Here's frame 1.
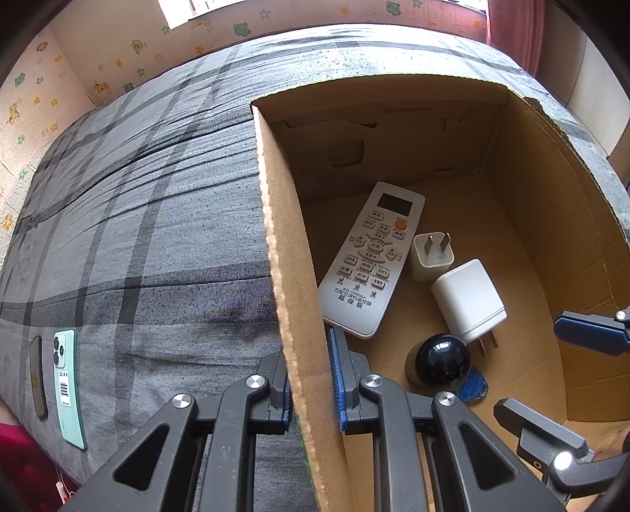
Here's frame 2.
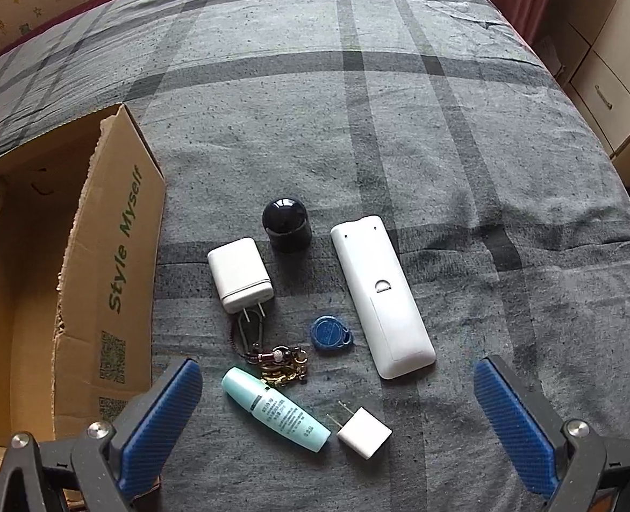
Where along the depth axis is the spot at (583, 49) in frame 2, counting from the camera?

70.8 cm

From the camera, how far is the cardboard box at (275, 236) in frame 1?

8.1 cm

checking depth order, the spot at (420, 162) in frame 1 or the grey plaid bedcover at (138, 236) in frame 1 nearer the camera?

the spot at (420, 162) in frame 1

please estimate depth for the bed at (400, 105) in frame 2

35.8 cm

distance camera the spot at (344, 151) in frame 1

17.0 cm

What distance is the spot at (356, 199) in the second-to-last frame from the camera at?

21.0 cm

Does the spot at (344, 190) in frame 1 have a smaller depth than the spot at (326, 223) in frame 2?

yes

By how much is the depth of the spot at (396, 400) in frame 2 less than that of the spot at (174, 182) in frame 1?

4.0 cm

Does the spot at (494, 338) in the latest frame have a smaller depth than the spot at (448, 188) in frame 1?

no

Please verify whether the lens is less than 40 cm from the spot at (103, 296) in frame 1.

yes

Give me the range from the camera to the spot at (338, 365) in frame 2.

24.3 cm

